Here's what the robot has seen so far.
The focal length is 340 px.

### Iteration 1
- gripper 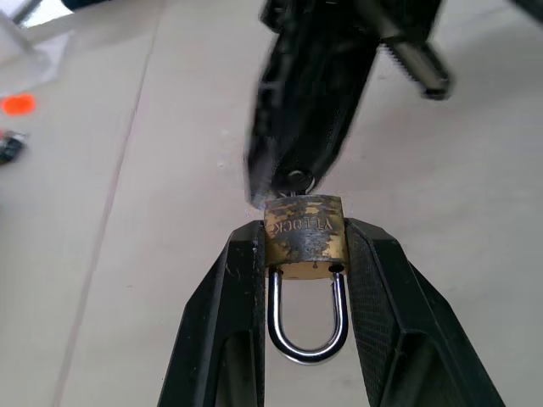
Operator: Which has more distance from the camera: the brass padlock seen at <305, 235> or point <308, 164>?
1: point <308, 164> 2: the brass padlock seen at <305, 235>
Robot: 1
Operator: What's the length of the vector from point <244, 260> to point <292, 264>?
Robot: 19 mm
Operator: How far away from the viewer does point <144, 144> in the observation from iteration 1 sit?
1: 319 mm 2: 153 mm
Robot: 1
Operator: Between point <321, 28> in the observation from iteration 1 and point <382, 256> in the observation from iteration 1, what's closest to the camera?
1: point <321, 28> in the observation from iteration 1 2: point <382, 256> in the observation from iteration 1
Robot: 2

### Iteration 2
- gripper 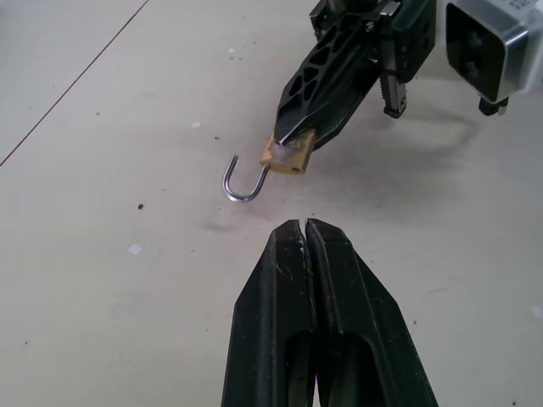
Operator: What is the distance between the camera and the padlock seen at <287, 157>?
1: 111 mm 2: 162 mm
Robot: 2
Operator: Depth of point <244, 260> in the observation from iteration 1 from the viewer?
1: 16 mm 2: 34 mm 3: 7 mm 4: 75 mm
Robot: 4
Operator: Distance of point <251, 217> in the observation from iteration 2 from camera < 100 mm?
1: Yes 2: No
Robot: 2
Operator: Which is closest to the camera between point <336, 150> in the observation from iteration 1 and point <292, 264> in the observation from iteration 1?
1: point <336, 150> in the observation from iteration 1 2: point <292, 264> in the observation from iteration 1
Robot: 2
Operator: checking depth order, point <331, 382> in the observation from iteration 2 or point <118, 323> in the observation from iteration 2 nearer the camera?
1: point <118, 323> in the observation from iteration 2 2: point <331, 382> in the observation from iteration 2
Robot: 2
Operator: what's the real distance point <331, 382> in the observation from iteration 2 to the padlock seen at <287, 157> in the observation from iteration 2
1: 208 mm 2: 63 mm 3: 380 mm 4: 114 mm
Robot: 4
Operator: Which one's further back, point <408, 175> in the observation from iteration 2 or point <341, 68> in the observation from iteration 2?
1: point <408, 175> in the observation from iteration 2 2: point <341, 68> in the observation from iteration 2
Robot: 1
